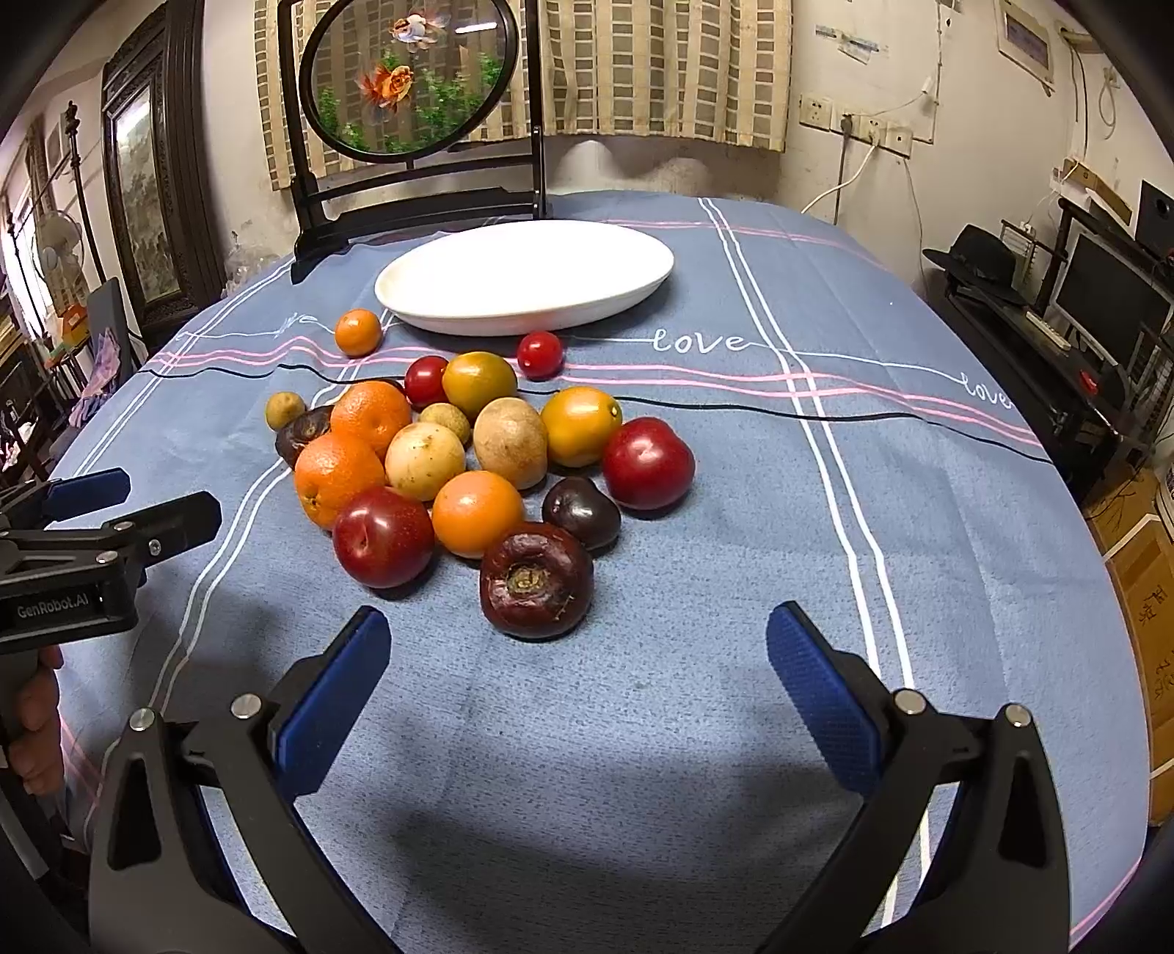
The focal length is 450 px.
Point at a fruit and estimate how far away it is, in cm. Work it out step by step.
Pixel: (536, 574)
Endpoints: (536, 523), (536, 640)
Apparent size = 640 - 523 = 117 px
Actual size ≈ 4.2 cm
Distance = focal length * actual size / apparent size = 450 * 4.2 / 117 = 16.2 cm
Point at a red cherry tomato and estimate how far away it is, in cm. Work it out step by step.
Pixel: (540, 352)
Endpoints: (516, 355), (563, 355)
Apparent size = 563 - 516 = 47 px
Actual size ≈ 2.8 cm
Distance = focal length * actual size / apparent size = 450 * 2.8 / 47 = 26.8 cm
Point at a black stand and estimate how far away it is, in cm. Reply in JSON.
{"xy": [323, 236], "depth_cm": 51.3}
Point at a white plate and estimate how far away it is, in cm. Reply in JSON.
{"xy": [548, 273], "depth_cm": 38.9}
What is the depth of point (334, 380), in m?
0.290
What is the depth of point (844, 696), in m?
0.068
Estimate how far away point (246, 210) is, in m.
1.038
